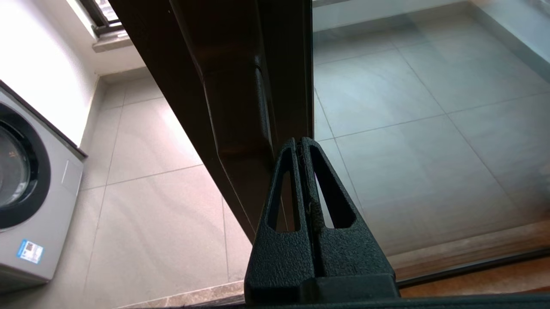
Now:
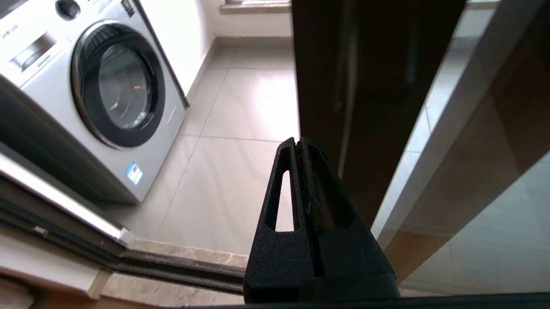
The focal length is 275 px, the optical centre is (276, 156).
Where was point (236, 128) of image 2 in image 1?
[143, 166]
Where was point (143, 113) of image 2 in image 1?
[23, 183]
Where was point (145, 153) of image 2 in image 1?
[40, 225]
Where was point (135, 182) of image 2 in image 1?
[34, 260]
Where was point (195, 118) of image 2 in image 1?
[97, 167]
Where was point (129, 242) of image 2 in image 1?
out of view
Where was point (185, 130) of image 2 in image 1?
[88, 183]
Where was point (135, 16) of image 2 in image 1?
out of view
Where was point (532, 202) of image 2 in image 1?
[417, 157]
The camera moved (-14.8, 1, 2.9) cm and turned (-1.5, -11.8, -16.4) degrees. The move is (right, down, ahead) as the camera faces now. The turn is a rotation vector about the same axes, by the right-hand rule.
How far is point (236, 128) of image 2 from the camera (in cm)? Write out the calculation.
Same point in image 1: (143, 166)
Lens distortion: small
With the camera's turn undone = (143, 166) rotated by (1.5, 11.8, 16.4) degrees = (210, 131)
Parallax in x = 210 - 236 = -26 px
Pixels from centre = 210 - 276 = -66 px
Depth = (focal length × move right - pixels from centre × move ahead) / parallax = (275 × (-14.8) - (-66) × 2.9) / (-26) = (-4070 - (-191.4)) / (-26) = -3878.6 / (-26) = 149.2 cm
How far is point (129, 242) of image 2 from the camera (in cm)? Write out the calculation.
Same point in image 1: out of view, so can't triangulate
Depth ≈ 118.6 cm
